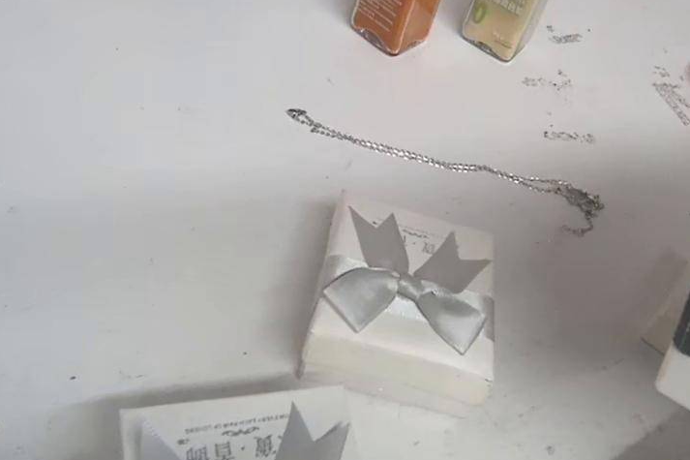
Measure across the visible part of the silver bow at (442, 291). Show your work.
True size ≈ 6.0 cm
Edges: (353, 266), (492, 305)
Size in pixels = sqrt((492 - 353)^2 + (305 - 266)^2) = 144 px
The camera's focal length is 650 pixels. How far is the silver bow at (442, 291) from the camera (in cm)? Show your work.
Distance = focal length * true size / size in pixels = 650 * 6.0 / 144 = 27.1 cm
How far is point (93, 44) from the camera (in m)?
0.365
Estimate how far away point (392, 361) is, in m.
0.250
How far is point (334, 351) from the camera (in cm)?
25.0
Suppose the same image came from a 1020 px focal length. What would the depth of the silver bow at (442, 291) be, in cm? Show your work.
Distance = focal length * true size / size in pixels = 1020 * 6.0 / 144 = 42.5 cm
